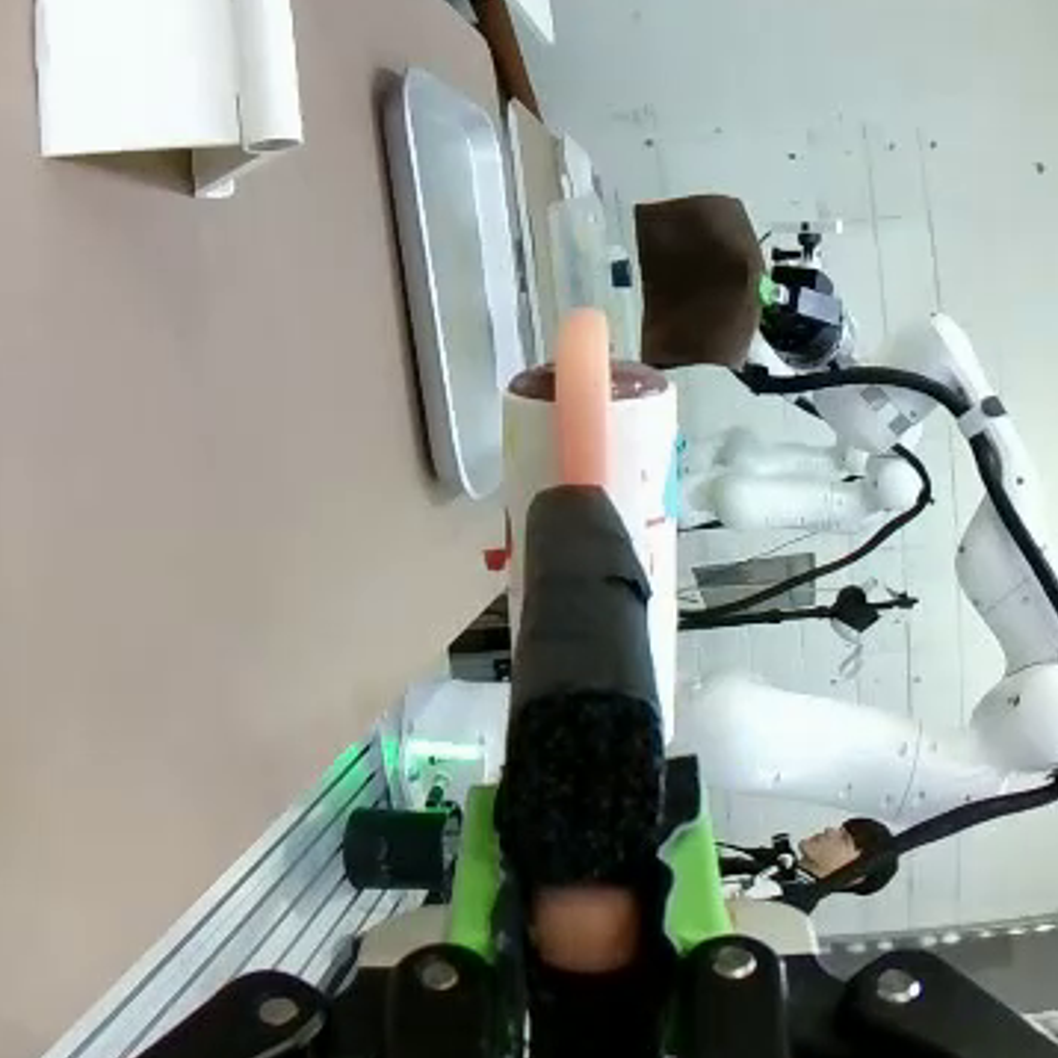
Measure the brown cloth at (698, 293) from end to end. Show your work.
Actual size ≈ 15.3 cm
Edges: (698, 196), (698, 362)
Apparent size = 362 - 196 = 166 px
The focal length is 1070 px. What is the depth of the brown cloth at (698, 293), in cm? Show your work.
Distance = focal length · actual size / apparent size = 1070 · 15.3 / 166 = 98.6 cm
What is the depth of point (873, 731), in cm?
101.3
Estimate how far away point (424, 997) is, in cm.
9.6
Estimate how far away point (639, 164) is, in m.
3.787
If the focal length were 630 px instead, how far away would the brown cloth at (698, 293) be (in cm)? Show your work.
Distance = focal length · actual size / apparent size = 630 · 15.3 / 166 = 58.1 cm
